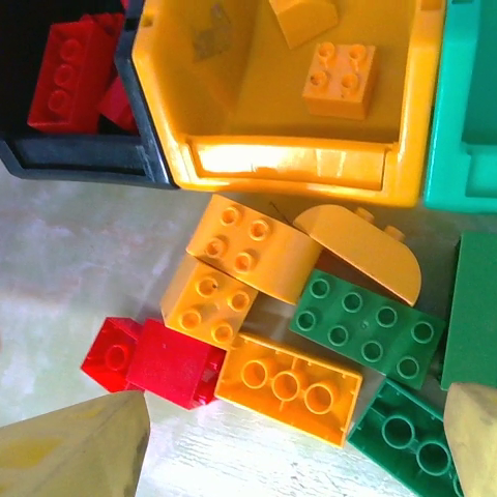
Looking at the image, the long green brick near (477, 339) is positioned relative to the orange-yellow plastic bin near (222, 78) in this vertical direction: down.
To place the long green brick near (477, 339) at the orange-yellow plastic bin near (222, 78), the robot would have to move it horizontally to the left in the image.
